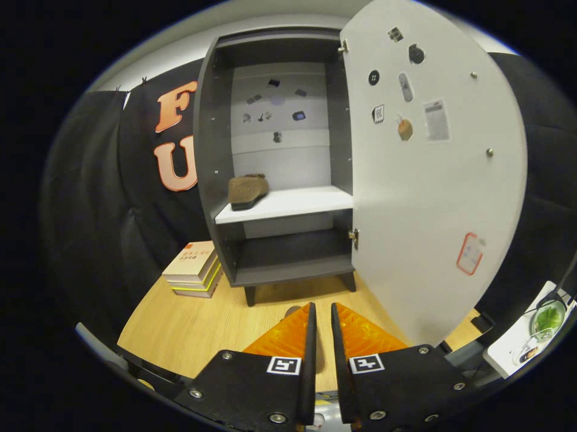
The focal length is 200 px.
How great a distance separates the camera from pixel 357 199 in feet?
1.345

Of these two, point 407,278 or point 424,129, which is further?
point 407,278

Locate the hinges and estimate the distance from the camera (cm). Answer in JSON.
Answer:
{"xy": [353, 237], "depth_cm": 44.7}

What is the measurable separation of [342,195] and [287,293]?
37.4 centimetres

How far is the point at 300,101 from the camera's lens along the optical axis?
60.3 centimetres

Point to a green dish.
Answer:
(545, 318)

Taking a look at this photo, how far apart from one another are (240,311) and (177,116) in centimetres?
100.8

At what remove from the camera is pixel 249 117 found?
1.995 ft

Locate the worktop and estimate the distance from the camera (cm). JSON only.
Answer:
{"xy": [193, 324], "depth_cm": 45.6}

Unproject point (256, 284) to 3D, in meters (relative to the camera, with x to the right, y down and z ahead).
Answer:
(-0.084, 0.194, 0.466)

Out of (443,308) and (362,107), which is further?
(362,107)

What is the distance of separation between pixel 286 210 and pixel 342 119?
334 millimetres

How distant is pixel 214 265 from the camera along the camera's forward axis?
660 mm

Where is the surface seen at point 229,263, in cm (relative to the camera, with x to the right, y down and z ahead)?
(-15.7, 13.8, 48.2)

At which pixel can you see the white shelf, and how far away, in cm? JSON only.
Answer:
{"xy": [290, 203], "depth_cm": 48.7}

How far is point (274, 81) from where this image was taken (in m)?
0.572

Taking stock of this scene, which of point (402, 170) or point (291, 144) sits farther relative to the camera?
point (291, 144)

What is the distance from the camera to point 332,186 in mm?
651

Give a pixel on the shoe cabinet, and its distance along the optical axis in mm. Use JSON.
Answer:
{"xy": [284, 179], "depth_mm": 686}

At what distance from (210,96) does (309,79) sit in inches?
16.22

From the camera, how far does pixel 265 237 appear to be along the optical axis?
730 mm

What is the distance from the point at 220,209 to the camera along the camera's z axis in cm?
47.6
